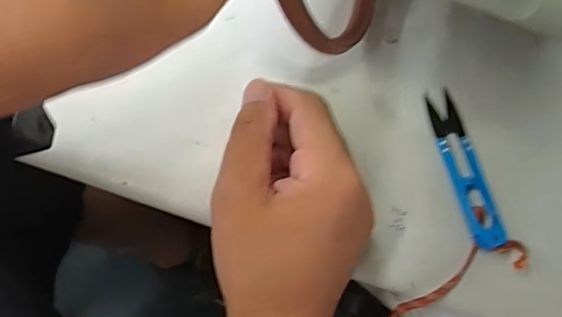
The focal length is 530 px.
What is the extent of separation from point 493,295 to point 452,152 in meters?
0.083

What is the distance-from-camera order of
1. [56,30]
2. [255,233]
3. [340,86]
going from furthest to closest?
[340,86] > [255,233] > [56,30]

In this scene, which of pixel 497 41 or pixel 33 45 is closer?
pixel 33 45

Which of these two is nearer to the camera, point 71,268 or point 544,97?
point 544,97

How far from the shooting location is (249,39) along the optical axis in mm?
348

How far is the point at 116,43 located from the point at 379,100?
0.182 metres

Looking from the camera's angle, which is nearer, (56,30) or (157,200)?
(56,30)

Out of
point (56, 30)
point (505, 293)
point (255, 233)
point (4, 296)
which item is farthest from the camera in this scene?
point (4, 296)

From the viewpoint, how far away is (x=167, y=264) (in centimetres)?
82.0

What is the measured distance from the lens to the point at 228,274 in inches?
9.50

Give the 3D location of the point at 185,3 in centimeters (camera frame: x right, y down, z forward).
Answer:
(-3.7, -5.9, 20.2)

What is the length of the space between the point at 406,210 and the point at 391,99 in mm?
72

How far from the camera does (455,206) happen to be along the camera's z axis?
0.297m

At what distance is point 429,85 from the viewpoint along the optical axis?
1.090 ft

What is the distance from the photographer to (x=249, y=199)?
241 mm

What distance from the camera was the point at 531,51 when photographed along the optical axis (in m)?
0.347

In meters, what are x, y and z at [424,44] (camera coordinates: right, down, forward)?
(0.093, -0.074, 0.343)

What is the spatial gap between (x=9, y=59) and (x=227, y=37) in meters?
0.171

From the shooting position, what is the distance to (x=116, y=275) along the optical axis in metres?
1.068

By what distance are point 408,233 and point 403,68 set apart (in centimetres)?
10.8

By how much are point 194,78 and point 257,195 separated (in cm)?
12.1

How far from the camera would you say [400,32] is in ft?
1.141

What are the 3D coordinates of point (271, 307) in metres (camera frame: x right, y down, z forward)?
(-0.004, 0.065, 0.230)
